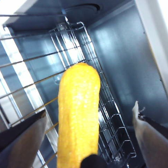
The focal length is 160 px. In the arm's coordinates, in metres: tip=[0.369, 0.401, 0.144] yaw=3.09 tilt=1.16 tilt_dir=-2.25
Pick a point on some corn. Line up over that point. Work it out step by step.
Corn: pixel (78, 105)
Where the gripper would land: (90, 113)
Error right in the picture ≈ -0.001 m
Error up in the picture ≈ 0.011 m
Picture right, in the arm's axes = (cos(yaw), sin(yaw)) = (cos(3.09), sin(3.09)) = (-0.999, 0.052)
Picture up, in the arm's axes = (-sin(yaw), cos(yaw)) = (-0.052, -0.999)
Move = error right × picture right + error up × picture up = -0.001 × (-0.999, 0.052) + 0.011 × (-0.052, -0.999) = (0.000, -0.011) m
Target = tip + move = (0.369, 0.401) + (0.000, -0.011) = (0.369, 0.390) m
Distance to move = √(0.000² + (-0.011)²) = 0.011 m
Lined up to begin with (within 0.02 m)? 0.011 < 0.02, so yes
